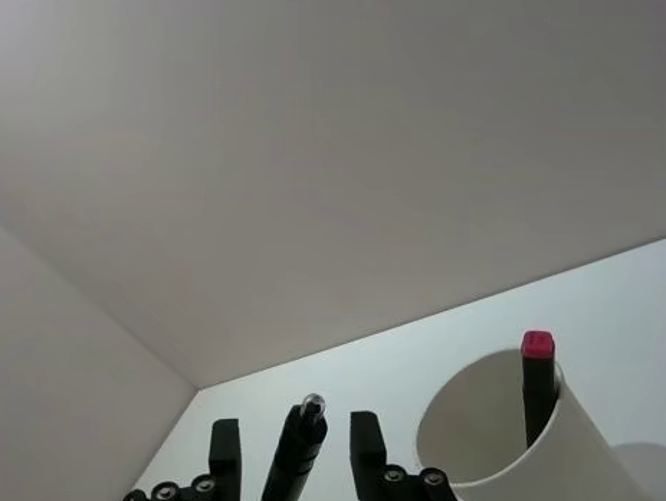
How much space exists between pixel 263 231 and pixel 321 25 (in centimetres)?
25.5

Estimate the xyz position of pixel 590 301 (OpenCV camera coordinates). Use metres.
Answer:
(0.207, 0.042, 0.477)

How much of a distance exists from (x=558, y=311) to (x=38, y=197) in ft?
2.313

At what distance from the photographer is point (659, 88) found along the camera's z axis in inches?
15.58

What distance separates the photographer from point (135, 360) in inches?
35.97

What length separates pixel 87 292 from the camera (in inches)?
35.86

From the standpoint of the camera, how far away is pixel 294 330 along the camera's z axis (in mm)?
753

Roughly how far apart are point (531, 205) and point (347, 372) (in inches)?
11.37

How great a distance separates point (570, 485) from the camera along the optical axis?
0.891 ft

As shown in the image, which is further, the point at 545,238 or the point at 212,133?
the point at 212,133

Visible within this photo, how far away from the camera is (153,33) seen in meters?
0.526

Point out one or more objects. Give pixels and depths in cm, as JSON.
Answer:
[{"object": "red-capped dark marker", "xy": [534, 386], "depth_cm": 26.0}]

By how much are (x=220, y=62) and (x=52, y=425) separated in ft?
1.983

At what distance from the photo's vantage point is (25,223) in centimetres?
86.8

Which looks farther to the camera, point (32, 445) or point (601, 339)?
point (32, 445)

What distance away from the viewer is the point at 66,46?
57.5cm

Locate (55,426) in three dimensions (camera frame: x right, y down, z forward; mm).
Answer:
(-415, 264, 801)

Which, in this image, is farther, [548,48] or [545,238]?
[545,238]
